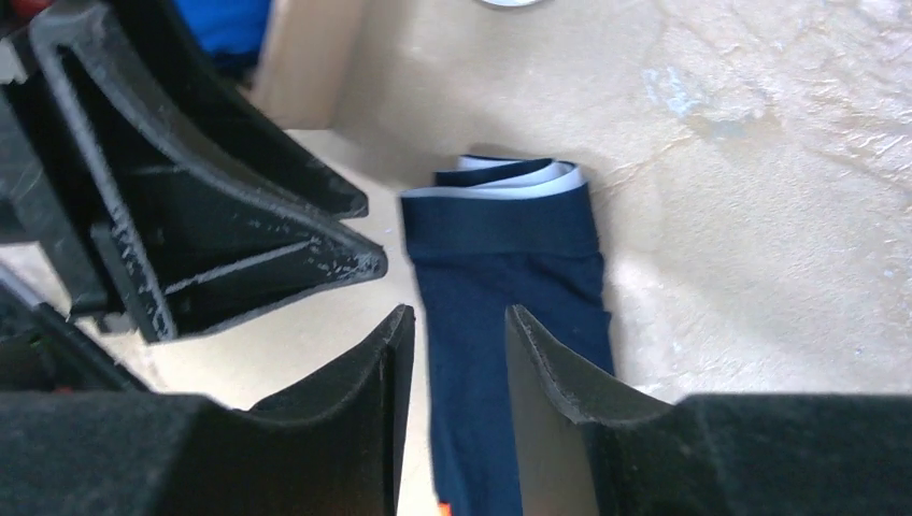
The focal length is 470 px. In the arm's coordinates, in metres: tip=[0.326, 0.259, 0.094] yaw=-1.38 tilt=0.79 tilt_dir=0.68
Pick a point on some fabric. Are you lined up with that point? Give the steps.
Fabric: pixel (501, 237)
Spot straight below the gripper: (524, 270)
Gap right in the image ≈ -0.009 m
Gap up in the image ≈ 0.016 m
Image right, in the arm's axes = (cos(yaw), sin(yaw)) = (cos(-1.38), sin(-1.38)) = (0.190, -0.982)
Image up, in the arm's axes = (-sin(yaw), cos(yaw)) = (0.982, 0.190)
Move = gap right × image right + gap up × image up = -0.009 × (0.190, -0.982) + 0.016 × (0.982, 0.190) = (0.014, 0.012) m
Target = tip + move = (0.326, 0.259) + (0.014, 0.012) = (0.340, 0.271) m
Distance to move = √(0.014² + 0.012²) = 0.018 m
Lined up (within 0.02 m)? 0.018 < 0.02, so yes
